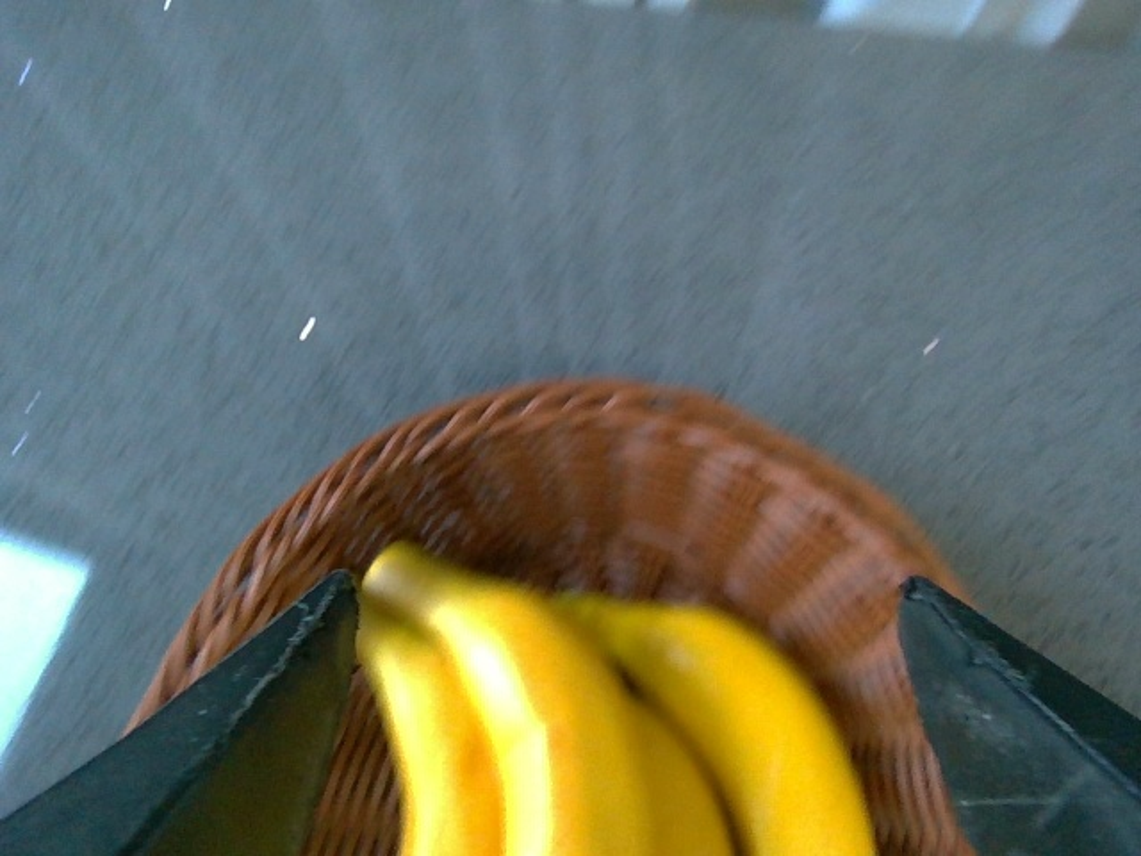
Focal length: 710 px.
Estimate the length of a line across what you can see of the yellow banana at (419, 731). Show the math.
True span: about 2.3 cm
Edges: (389, 738), (474, 719)
Apparent span = sqrt((474 - 389)^2 + (738 - 719)^2) = 87 px
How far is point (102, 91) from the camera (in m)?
0.403
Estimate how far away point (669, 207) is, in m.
0.359
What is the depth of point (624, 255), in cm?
34.4
